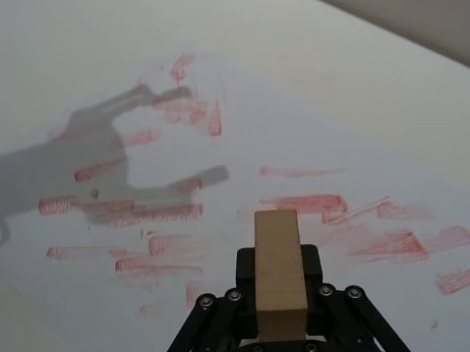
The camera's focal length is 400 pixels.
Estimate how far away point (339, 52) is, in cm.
33.7
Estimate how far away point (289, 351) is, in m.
0.110
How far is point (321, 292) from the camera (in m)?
0.143
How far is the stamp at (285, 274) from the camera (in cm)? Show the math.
True size ≈ 1.8 cm
Endpoints: (254, 276), (303, 274)
Size in the image = sqrt((303 - 254)^2 + (276 - 274)^2) = 49 px
Depth = focal length * true size / size in the image = 400 * 1.8 / 49 = 14.7 cm
